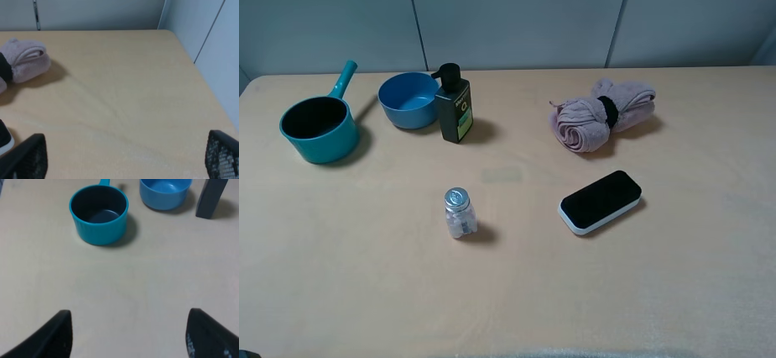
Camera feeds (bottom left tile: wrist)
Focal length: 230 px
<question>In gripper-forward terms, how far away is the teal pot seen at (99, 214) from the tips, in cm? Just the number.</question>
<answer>39.7</answer>
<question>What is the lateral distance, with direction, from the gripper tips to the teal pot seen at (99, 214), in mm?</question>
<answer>49 left</answer>
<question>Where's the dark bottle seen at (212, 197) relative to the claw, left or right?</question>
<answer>right</answer>
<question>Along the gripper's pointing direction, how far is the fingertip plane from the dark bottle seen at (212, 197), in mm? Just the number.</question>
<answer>352</answer>
